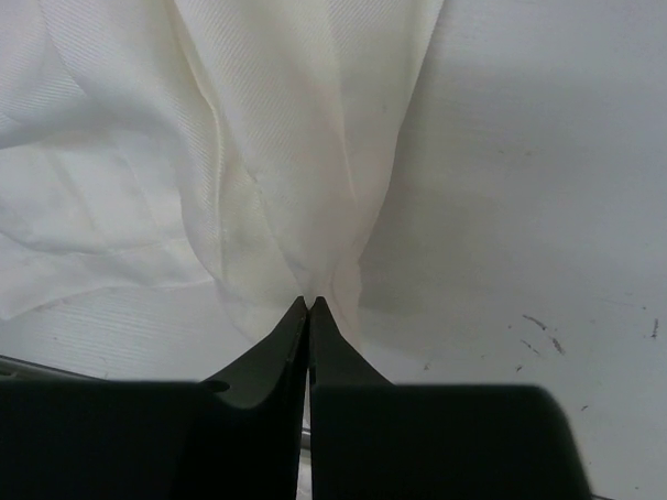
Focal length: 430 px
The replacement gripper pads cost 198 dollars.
<question>the clothing at pixel (272, 131) vs the table at pixel (548, 208), which is further away
Format: JSON</question>
<answer>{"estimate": "table"}</answer>
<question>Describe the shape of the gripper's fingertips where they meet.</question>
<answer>Tapered to a point</answer>
<question>is point (518, 51) more distant from the lens than point (229, 154)
Format: JSON</question>
<answer>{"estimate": true}</answer>
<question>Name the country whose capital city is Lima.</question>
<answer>Peru</answer>
<question>how far away is point (634, 110) from the clothing at pixel (272, 131)
(Unit: inches) Round it. Format: JSON</question>
<answer>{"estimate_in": 6}</answer>
<question>I'd like the distance from the camera to point (304, 337). (Unit: inches) Round it. Format: JSON</question>
<answer>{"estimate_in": 4}</answer>
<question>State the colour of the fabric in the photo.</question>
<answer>The fabric is white.</answer>
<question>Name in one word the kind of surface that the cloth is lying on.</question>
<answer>Table</answer>
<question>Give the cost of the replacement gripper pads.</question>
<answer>The replacement gripper pads cost 198 dollars.</answer>
